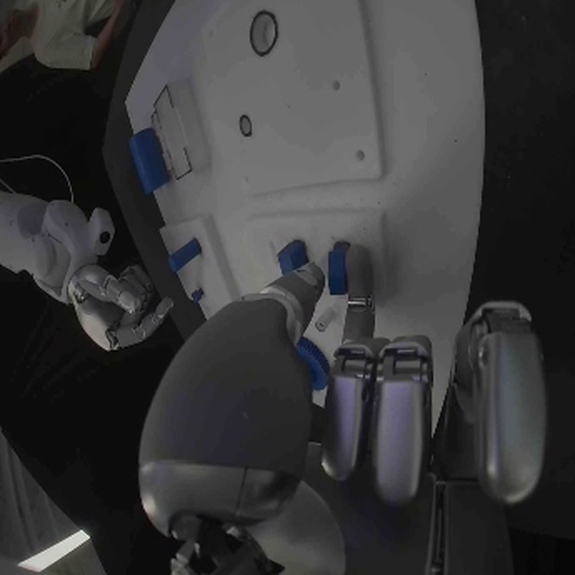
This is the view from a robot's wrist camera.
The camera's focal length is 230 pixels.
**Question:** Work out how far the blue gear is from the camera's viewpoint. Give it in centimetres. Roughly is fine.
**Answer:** about 21 cm

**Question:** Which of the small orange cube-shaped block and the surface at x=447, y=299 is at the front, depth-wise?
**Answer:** not in the image

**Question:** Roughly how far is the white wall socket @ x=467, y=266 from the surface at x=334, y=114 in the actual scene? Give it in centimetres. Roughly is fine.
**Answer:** no white wall socket in view

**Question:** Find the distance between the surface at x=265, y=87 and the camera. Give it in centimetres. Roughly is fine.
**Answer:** about 12 cm

